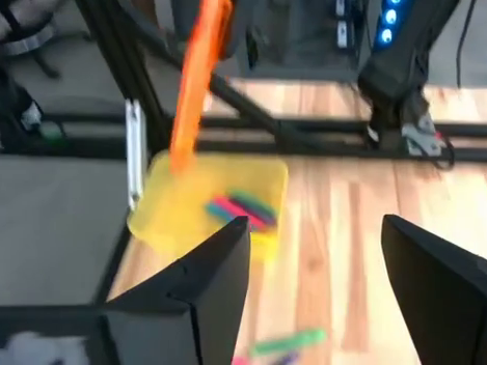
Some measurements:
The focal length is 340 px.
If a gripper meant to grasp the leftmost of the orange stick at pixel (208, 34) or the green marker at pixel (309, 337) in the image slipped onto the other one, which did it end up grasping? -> the green marker
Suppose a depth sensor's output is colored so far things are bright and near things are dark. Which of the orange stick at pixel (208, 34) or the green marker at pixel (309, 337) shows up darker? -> the orange stick
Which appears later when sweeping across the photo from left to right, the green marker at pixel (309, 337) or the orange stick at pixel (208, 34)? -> the green marker
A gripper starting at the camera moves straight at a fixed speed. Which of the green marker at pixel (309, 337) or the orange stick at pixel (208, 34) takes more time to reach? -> the green marker
